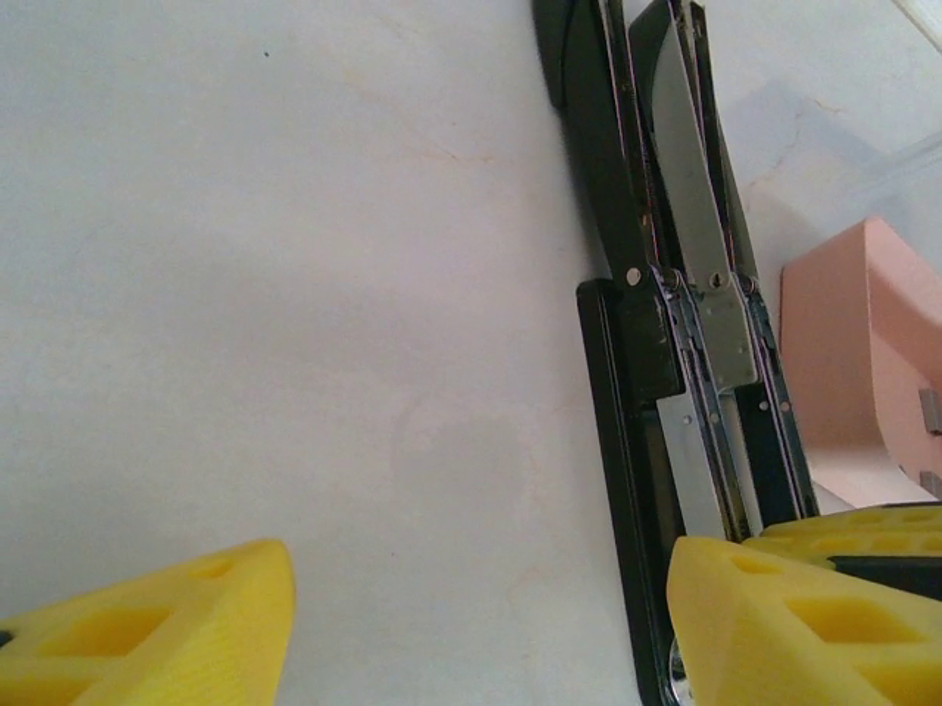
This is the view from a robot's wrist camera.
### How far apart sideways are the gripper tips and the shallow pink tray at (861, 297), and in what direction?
right: 163 millimeters

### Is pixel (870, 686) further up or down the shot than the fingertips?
down

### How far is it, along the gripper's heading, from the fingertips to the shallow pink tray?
approximately 162 millimeters

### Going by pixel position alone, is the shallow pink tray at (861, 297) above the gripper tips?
yes

